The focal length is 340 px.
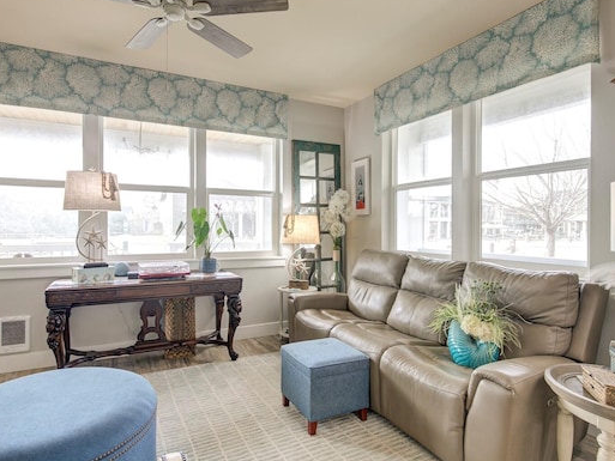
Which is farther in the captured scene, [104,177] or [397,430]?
[104,177]

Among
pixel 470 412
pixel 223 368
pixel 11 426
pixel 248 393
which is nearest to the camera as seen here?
pixel 11 426

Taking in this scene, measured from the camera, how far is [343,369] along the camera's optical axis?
2139mm

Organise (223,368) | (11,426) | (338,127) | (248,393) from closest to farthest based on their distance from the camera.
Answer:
(11,426) → (248,393) → (223,368) → (338,127)

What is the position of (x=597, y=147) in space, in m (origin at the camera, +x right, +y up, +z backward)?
(1.82, 0.52, -2.26)

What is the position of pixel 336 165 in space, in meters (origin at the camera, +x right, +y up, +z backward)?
(0.37, 0.85, -4.51)

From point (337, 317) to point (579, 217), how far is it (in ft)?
6.25

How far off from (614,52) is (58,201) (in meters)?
4.40

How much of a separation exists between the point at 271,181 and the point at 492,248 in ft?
8.07

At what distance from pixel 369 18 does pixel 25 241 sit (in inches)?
139

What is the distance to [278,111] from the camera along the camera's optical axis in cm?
402

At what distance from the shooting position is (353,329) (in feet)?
8.62

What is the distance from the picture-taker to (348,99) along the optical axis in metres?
4.31

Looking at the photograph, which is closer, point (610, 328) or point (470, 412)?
point (470, 412)

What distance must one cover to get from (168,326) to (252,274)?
1068 mm

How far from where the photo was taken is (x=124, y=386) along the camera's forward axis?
1431 millimetres

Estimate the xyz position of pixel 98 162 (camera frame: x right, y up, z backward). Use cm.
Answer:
(-207, 67, -320)

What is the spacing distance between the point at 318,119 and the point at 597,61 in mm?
2750

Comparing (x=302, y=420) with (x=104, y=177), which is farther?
(x=104, y=177)

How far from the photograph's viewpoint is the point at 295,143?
13.8 ft

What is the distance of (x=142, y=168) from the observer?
11.3 ft

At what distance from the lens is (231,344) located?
3248 millimetres

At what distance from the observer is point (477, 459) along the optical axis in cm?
165
